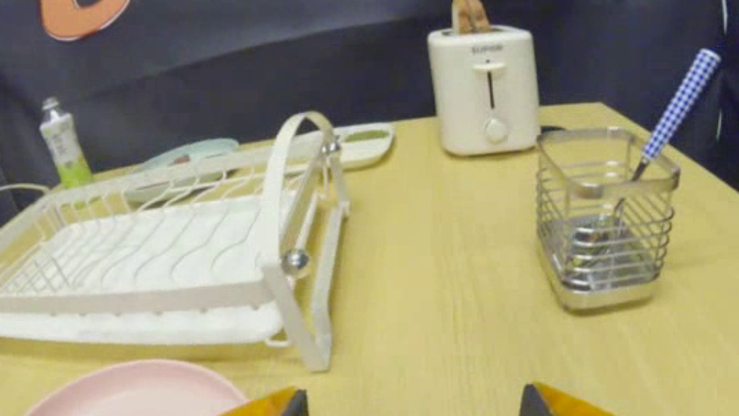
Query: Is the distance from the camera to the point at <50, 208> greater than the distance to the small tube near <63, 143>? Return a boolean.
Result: false
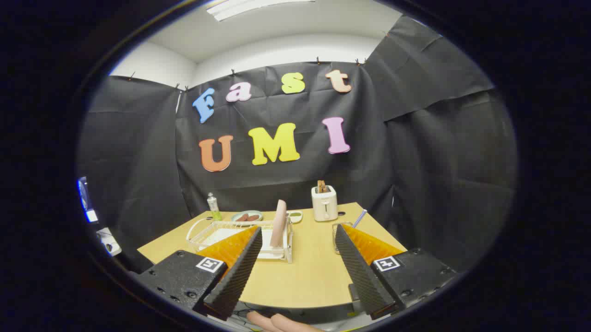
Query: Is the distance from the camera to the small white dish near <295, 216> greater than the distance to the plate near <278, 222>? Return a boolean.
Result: true
